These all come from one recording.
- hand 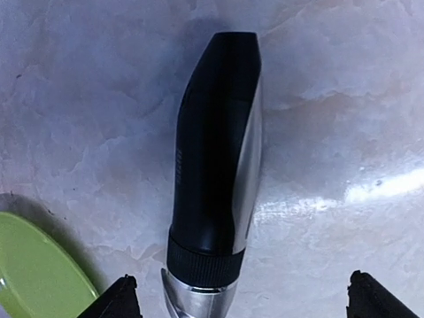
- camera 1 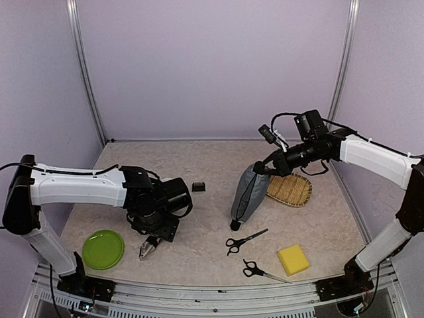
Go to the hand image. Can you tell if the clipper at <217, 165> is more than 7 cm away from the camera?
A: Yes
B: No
A
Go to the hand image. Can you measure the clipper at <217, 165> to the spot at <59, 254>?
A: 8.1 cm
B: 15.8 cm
B
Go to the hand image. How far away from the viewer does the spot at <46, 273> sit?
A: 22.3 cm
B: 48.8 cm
A
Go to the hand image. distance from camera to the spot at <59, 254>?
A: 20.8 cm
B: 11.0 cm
A
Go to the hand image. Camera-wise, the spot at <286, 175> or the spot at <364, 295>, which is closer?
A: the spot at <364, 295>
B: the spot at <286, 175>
A
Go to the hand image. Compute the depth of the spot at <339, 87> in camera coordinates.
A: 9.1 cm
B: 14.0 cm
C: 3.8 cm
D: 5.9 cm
B
